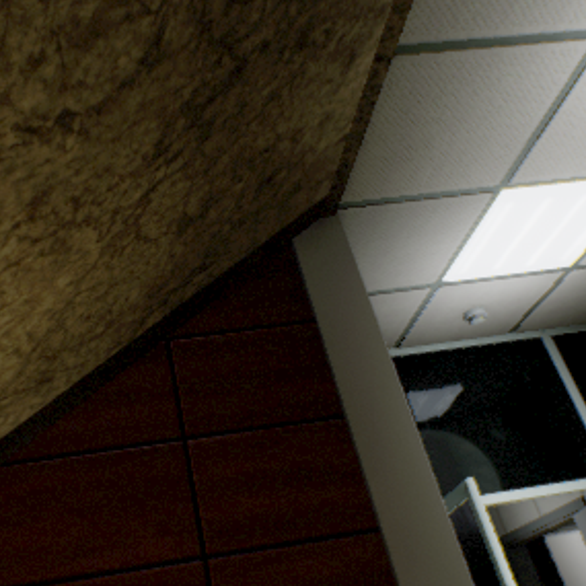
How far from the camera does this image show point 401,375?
552 centimetres

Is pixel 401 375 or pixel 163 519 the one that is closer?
pixel 163 519

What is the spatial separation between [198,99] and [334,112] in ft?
3.15

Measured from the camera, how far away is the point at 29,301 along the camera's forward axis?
199cm

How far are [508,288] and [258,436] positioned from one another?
286 centimetres

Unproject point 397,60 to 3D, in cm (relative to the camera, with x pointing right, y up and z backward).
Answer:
(42, 98, -295)

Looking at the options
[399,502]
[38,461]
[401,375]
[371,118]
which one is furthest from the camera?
[401,375]

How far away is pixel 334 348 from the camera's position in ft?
10.5

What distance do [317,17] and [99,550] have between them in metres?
2.13

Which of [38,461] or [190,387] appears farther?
[190,387]

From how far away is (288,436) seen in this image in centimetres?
295

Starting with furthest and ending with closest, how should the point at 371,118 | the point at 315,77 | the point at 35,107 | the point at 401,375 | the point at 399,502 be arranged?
1. the point at 401,375
2. the point at 371,118
3. the point at 399,502
4. the point at 315,77
5. the point at 35,107

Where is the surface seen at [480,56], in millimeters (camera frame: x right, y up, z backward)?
(777, 1021, -3069)

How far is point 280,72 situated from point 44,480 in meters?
1.87

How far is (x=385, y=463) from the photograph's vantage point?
2935mm

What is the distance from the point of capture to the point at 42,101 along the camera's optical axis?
1492 mm

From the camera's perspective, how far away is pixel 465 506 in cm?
420

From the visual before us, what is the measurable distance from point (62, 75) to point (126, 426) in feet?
5.73

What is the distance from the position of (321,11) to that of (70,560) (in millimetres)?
2222

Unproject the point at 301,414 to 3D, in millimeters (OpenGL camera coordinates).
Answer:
(17, -552, -3015)

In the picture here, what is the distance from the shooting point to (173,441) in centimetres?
283

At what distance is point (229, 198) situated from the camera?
2.61 meters
